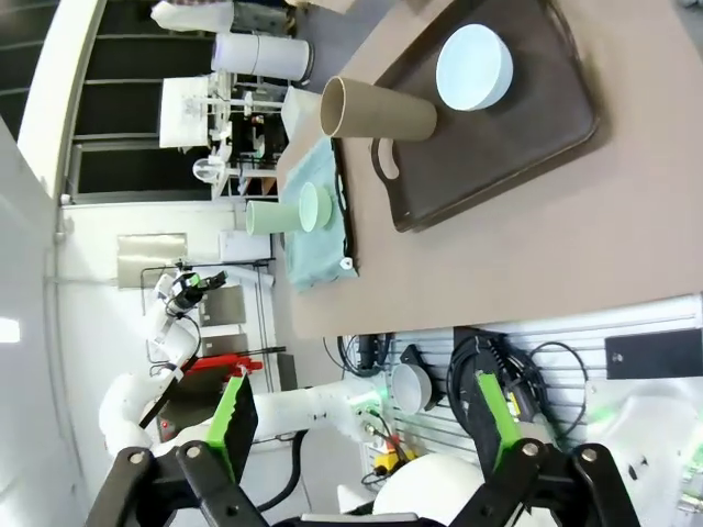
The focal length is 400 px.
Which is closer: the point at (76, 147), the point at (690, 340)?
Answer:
point at (690, 340)
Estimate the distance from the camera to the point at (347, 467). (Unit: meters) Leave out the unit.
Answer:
3.09
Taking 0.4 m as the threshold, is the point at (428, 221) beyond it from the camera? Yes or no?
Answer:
Yes
